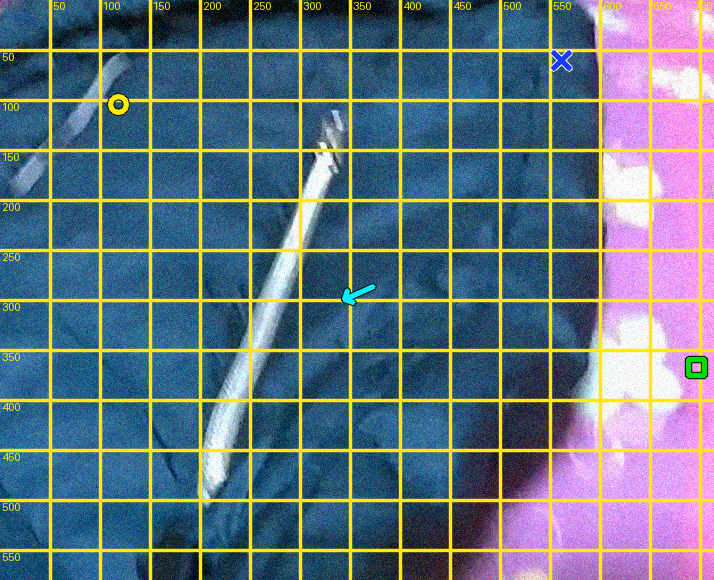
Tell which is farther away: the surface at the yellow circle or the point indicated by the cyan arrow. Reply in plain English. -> Of the two, the surface at the yellow circle and the point indicated by the cyan arrow, the farther is the surface at the yellow circle.
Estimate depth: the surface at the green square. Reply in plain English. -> In this image, the depth of the surface at the green square is roughly 0.16 m.
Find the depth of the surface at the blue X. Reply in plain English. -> The picture puts the surface at the blue X at a depth of 0.24 m.
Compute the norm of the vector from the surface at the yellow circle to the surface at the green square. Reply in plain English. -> The actual distance between the surface at the yellow circle and the surface at the green square is close to 0.28 m.
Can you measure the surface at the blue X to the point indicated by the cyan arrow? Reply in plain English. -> The surface at the blue X and the point indicated by the cyan arrow are 0.17 m apart.
